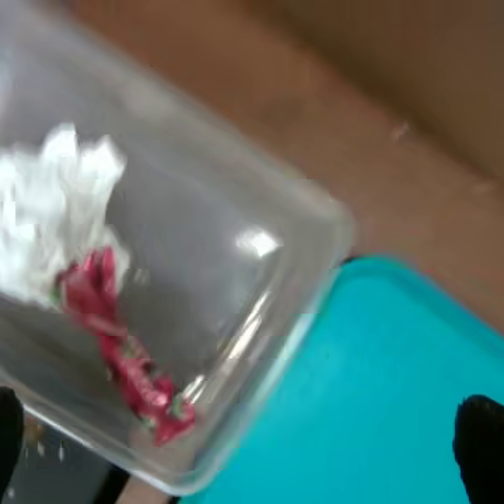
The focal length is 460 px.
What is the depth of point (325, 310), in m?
0.37
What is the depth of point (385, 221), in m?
0.39
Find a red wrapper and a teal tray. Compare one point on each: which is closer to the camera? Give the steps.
Red wrapper: at (88, 289), depth ≈ 30.1 cm
Teal tray: at (346, 443), depth ≈ 35.8 cm
Compare the depths: 30.1 < 35.8
Answer: red wrapper
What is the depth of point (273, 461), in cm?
34.7
